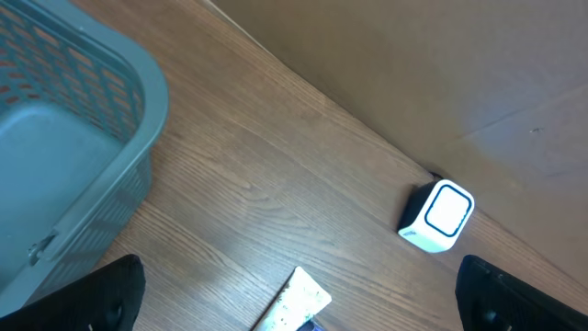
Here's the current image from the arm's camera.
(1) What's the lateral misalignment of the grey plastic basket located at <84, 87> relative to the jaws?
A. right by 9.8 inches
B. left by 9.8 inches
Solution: B
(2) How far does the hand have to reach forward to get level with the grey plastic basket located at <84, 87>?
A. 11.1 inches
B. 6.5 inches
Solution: A
